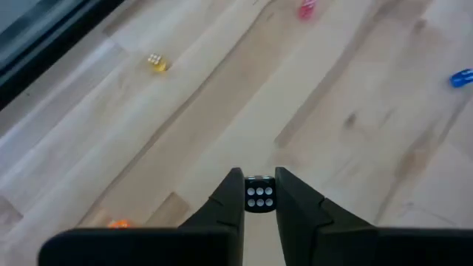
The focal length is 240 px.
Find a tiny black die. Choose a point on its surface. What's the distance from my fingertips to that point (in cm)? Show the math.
Where the fingertips would meet: pixel (260, 177), depth ~ 11.0 cm
Tiny black die: pixel (259, 196), depth ~ 10.2 cm
Ahead = object depth - fingertip depth = 10.2 - 11.0 = -0.8 cm
Right of the fingertips ~ -0.1 cm
Down from the fingertips ~ 0.7 cm
Straight-line distance = sqrt(ahead**2 + right**2 + down**2) = sqrt((-0.8)**2 + (-0.1)**2 + 0.7**2) = 1.1 cm
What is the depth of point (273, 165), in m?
0.228
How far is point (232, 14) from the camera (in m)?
0.267
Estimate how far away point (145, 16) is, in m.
0.264
